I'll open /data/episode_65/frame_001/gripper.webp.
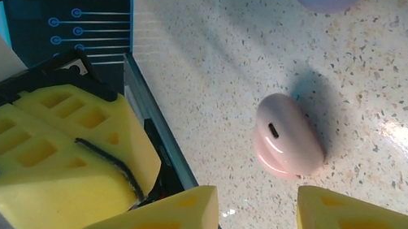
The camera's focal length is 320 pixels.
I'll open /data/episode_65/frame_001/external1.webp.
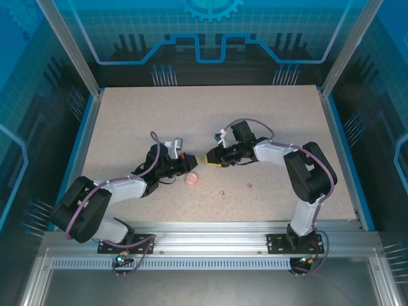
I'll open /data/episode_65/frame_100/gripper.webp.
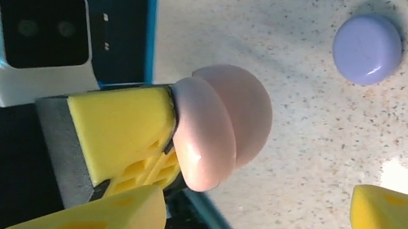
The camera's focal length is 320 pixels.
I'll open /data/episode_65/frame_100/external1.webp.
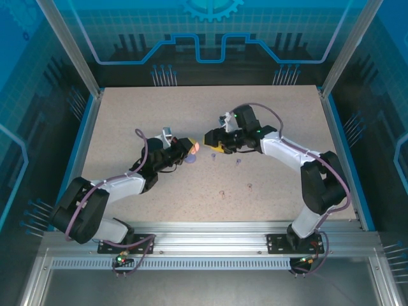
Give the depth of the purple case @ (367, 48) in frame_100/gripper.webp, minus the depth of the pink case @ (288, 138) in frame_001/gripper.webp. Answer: 41 millimetres
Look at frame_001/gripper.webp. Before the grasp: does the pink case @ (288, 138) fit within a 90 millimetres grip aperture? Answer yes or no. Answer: yes
